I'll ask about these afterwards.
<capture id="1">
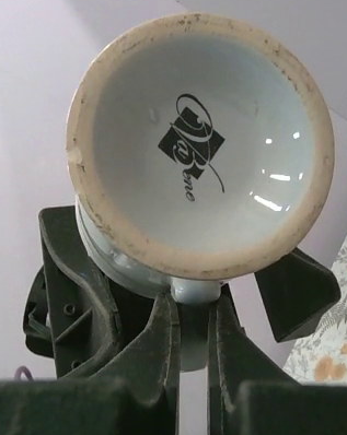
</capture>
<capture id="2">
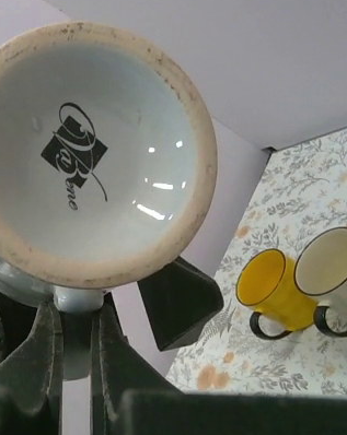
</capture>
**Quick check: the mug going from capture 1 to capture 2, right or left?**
left

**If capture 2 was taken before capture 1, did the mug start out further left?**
yes

